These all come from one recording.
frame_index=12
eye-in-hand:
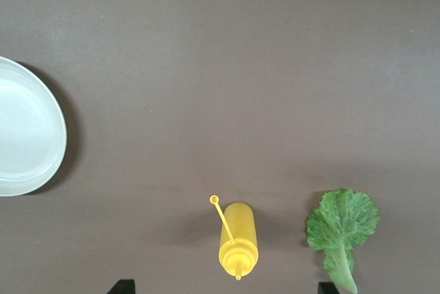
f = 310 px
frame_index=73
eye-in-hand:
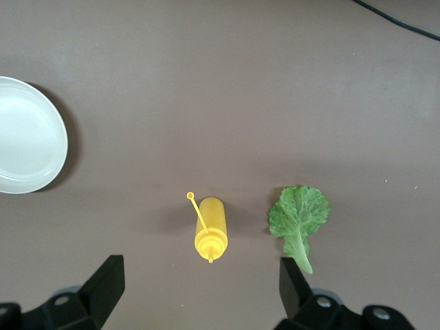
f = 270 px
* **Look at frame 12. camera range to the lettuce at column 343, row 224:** 495 millimeters
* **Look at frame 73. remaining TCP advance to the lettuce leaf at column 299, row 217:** 331 millimeters
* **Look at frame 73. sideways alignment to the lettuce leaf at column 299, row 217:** 161 millimeters to the right
